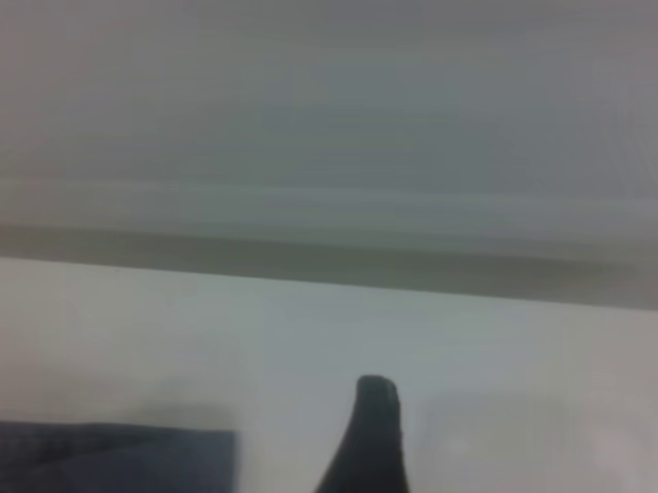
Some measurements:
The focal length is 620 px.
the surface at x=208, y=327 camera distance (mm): 538
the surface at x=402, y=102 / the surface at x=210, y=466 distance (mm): 305
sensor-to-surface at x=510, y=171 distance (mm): 494
